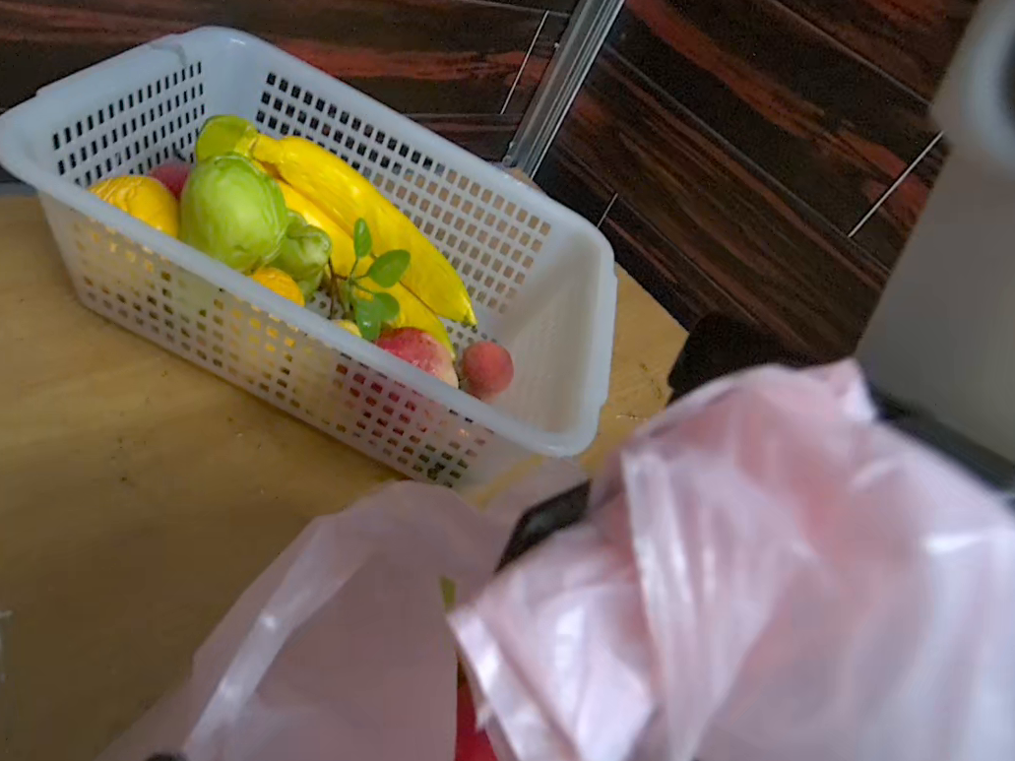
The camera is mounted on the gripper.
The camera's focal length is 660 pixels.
In the real world, how long is the white perforated basket? Report lengths in inches.

13.7

What depth does the camera see the white perforated basket at? Report lengths in inches.

16.3

